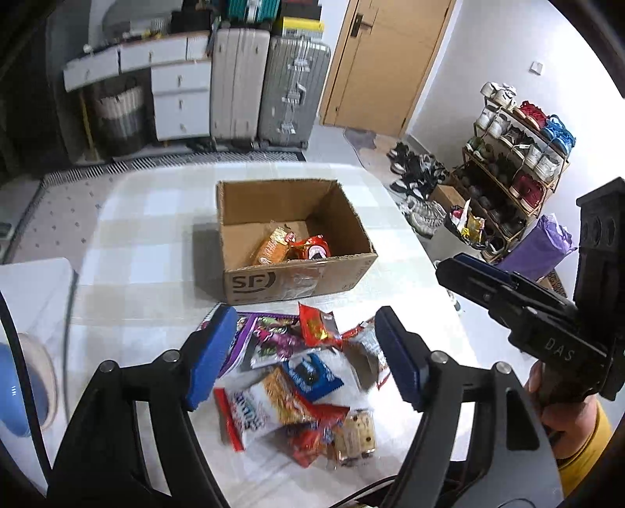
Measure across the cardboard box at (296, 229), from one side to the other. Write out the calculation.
True span: about 20.9 cm
Edges: (292, 179), (302, 297)
Apparent span = sqrt((302 - 292)^2 + (297 - 179)^2) = 118 px
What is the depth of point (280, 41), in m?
0.969
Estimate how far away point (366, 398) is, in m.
0.308
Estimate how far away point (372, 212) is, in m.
0.564
